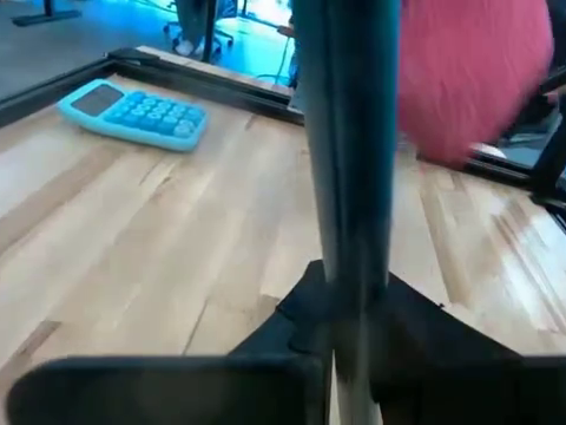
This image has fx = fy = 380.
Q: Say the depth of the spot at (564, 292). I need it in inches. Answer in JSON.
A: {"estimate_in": 16}
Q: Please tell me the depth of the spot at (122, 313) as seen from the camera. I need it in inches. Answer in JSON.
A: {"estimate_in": 11}
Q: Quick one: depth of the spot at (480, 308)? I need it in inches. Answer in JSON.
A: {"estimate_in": 14}
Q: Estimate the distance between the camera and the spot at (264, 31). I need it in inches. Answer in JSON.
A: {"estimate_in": 144}
